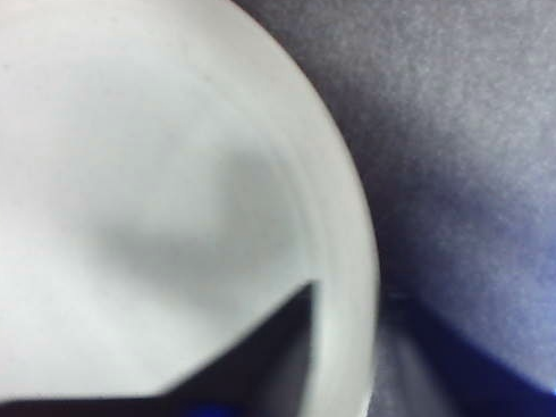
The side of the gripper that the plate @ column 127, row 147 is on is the left.
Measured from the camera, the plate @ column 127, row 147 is 15.2 cm away.
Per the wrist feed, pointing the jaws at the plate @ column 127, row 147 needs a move up.
